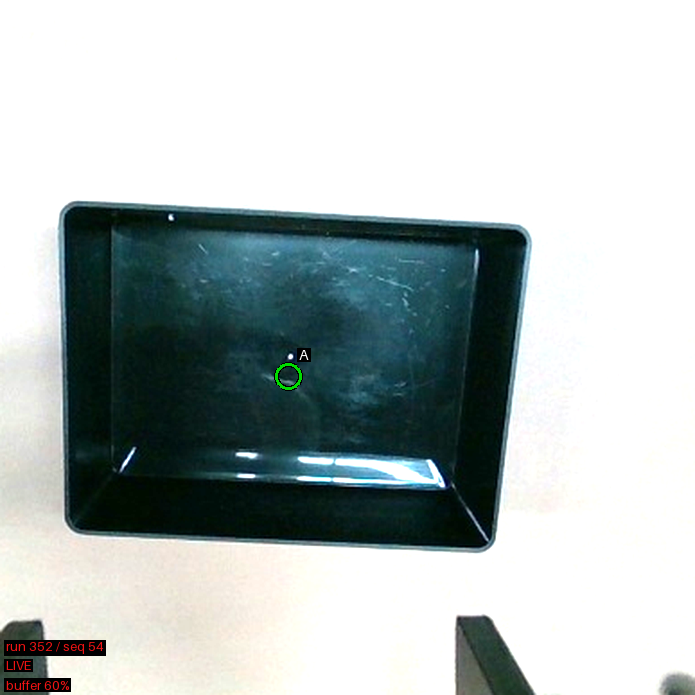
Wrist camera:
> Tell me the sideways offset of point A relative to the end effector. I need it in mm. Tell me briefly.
Approximately 7 mm right.
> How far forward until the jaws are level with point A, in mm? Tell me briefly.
431 mm.
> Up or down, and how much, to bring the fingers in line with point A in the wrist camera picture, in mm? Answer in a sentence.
Move 10 mm up.
